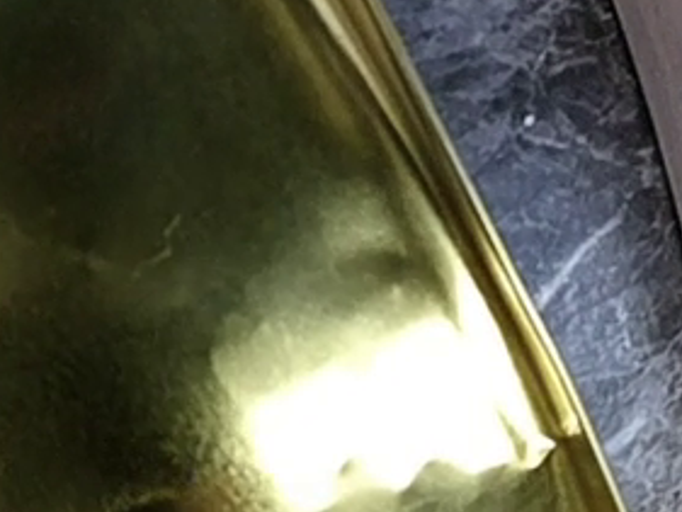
Prompt: Could you estimate how far the point at 557,209 is from the camera?
1) 0.212m
2) 0.119m
Response: 2

Prompt: Could you estimate how far the point at 183,117 is from the camera?
1) 0.097m
2) 0.283m
3) 0.166m
4) 0.483m
Response: 1

Prompt: Could you estimate how far the point at 481,447 is from the camera?
1) 0.236m
2) 0.120m
Response: 2

Prompt: Could you estimate how far the point at 219,15 is from the camera?
1) 0.096m
2) 0.061m
Response: 1

Prompt: Could you estimate how far the point at 309,15 is from the camera?
1) 0.098m
2) 0.137m
Response: 1

Prompt: Could you estimate how far the point at 357,445 is from the camera?
1) 0.114m
2) 0.061m
3) 0.033m
4) 0.211m
Response: 1

Prompt: Depth to the point at 149,209, please.
1) 0.153m
2) 0.063m
3) 0.098m
4) 0.239m
Response: 3

